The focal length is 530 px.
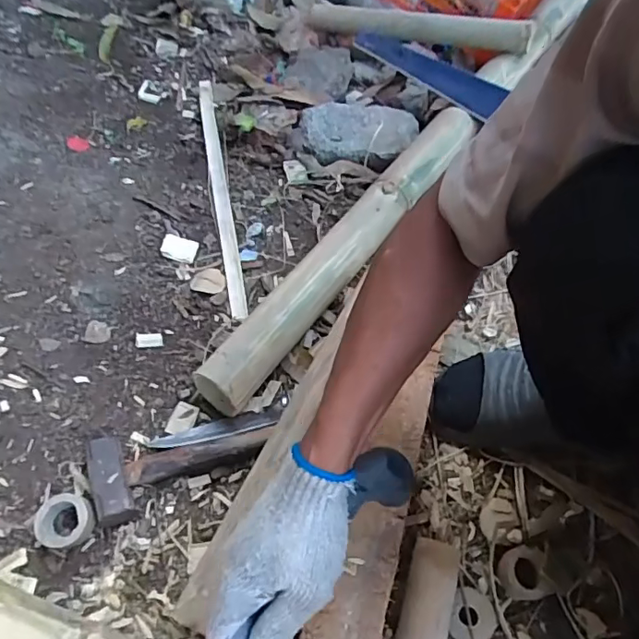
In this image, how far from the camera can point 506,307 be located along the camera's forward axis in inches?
26.81

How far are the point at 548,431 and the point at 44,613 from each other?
49.4 cm

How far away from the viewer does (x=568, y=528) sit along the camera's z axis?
54.0cm

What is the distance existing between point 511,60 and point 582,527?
698 mm

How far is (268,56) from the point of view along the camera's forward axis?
91.4cm

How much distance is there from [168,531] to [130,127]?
2.054ft

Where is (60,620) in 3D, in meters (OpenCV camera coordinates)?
(-0.192, 0.223, 0.399)

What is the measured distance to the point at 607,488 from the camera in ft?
1.863

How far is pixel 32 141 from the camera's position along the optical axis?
0.774m

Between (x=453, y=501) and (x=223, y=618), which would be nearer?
(x=223, y=618)

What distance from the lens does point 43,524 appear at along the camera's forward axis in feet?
1.633

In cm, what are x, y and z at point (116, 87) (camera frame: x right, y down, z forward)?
(-34.2, -39.4, 90.1)

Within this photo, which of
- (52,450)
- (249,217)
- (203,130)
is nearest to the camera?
(52,450)

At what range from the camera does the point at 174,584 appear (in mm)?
508

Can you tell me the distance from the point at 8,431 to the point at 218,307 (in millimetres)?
261

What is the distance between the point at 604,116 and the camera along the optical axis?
252 millimetres

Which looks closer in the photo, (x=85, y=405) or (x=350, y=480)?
(x=350, y=480)

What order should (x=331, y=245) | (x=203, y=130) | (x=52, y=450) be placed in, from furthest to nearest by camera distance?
(x=203, y=130) → (x=331, y=245) → (x=52, y=450)

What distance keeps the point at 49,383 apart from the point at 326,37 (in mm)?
802

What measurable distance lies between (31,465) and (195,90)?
0.659 metres

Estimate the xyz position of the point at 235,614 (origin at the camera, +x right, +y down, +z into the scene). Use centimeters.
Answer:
(-5.7, 19.9, 35.9)

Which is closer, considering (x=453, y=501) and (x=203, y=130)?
(x=453, y=501)

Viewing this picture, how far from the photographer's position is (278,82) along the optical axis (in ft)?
2.953
